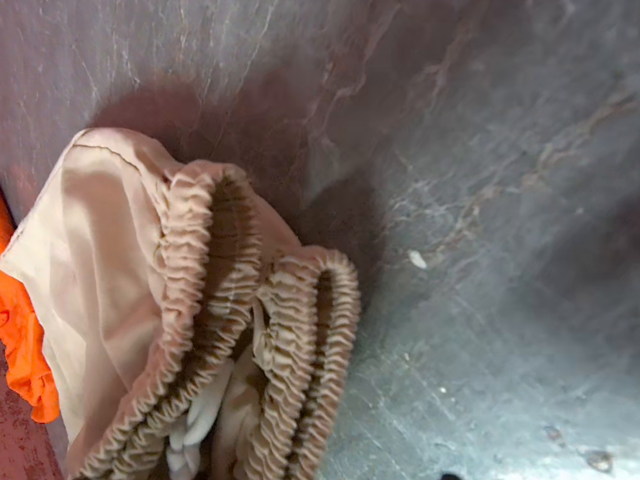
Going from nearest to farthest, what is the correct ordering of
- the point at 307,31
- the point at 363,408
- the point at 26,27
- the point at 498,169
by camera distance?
the point at 498,169
the point at 307,31
the point at 363,408
the point at 26,27

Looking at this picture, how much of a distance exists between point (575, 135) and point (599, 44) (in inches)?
0.67

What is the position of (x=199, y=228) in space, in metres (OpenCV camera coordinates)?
(-0.036, -0.003, 0.124)

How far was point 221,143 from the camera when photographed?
0.192 metres

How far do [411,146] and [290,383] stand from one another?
0.243 ft

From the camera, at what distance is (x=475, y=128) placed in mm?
120

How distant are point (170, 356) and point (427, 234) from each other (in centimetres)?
8.2

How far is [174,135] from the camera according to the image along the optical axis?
21.7 cm

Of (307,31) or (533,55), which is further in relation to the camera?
(307,31)

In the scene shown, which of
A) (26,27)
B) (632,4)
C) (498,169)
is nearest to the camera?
(632,4)

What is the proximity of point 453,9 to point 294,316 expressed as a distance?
0.086 metres

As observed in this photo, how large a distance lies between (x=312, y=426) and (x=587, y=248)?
8.4 cm

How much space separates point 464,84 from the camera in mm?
120

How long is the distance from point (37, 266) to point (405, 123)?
0.855ft

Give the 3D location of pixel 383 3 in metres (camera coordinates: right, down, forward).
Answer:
(0.017, -0.062, 0.129)

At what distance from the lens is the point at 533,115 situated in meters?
0.111

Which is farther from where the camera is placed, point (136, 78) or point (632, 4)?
point (136, 78)

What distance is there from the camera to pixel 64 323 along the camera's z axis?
234 millimetres

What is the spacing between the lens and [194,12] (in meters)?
0.186

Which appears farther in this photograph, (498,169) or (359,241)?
(359,241)

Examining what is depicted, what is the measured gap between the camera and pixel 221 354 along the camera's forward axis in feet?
0.419

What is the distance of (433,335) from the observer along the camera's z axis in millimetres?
142

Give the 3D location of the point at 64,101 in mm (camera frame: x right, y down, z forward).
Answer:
(-194, -99, 310)
